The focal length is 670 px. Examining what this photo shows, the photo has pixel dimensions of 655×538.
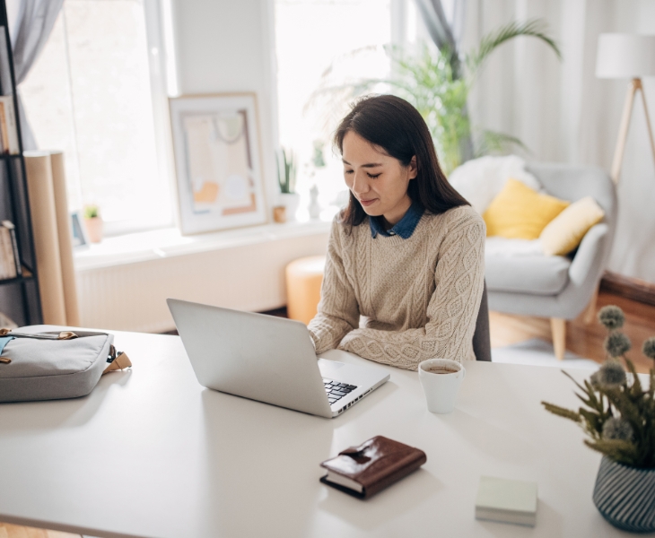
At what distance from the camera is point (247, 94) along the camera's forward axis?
12.3ft

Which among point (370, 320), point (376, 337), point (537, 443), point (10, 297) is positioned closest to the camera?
point (537, 443)

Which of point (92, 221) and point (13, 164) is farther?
point (92, 221)

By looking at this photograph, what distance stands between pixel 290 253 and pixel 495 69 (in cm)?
186

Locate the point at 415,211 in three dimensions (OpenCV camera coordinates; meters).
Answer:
(0.22, -0.14, 1.69)

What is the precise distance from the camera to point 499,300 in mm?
3348

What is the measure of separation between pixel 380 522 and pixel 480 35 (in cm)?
399

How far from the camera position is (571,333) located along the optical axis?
3609mm

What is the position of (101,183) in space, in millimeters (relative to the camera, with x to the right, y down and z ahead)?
(-1202, -457, 3594)

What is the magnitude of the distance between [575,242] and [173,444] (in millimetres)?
2578

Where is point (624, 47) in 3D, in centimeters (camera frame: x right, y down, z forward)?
(152, -114, 346)

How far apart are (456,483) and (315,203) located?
3.14 metres

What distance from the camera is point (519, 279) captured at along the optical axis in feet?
10.6

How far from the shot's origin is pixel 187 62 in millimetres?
3545

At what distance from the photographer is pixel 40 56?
331 centimetres

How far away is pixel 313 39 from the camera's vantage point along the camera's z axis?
404cm

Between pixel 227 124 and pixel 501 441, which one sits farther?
pixel 227 124

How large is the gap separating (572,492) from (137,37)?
10.8 feet

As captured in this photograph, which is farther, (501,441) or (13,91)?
(13,91)

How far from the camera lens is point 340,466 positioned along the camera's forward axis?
3.26ft

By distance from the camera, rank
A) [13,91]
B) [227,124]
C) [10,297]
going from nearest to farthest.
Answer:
[13,91], [10,297], [227,124]

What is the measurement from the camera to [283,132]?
4.10 metres

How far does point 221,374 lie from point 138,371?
0.85 ft
